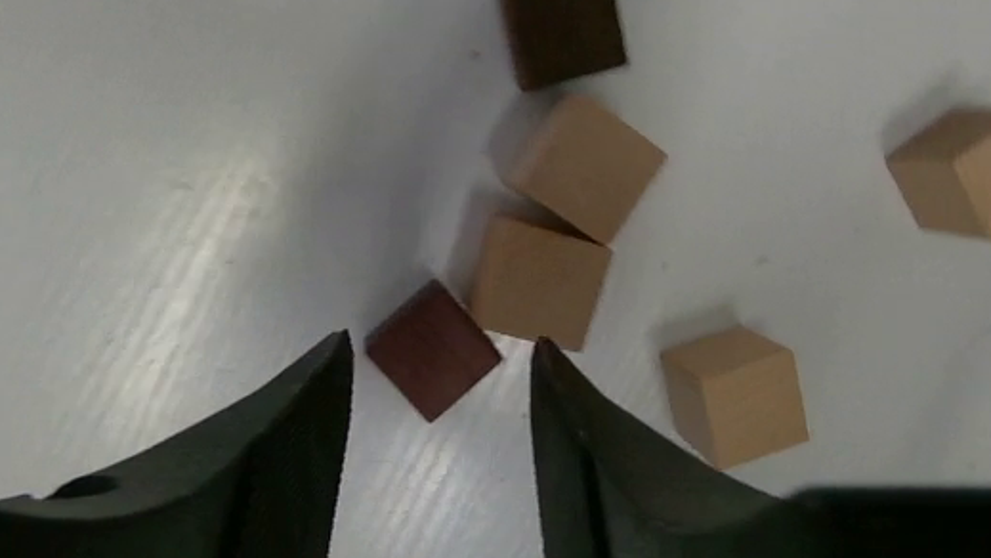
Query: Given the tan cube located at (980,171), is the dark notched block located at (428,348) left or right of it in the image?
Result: left
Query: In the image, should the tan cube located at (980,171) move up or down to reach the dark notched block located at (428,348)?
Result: down
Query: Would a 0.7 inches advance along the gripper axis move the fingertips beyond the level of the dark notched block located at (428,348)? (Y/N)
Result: N
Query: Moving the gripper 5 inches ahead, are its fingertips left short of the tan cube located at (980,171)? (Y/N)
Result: N
